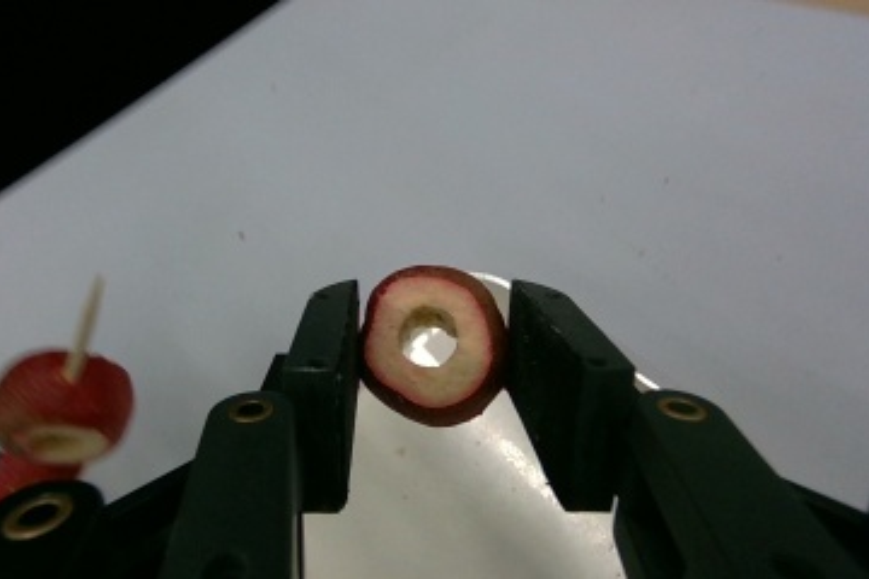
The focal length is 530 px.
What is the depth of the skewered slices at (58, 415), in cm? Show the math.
True span ≈ 2.9 cm
Opposite edges: (12, 367), (99, 457)
Span in pixels = √((99 - 12)² + (457 - 367)²) = 125 px
Depth = focal length × true span / span in pixels = 530 × 2.9 / 125 = 12.3 cm
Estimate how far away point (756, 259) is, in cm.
20.0
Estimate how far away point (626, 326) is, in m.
0.200
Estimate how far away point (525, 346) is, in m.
0.089
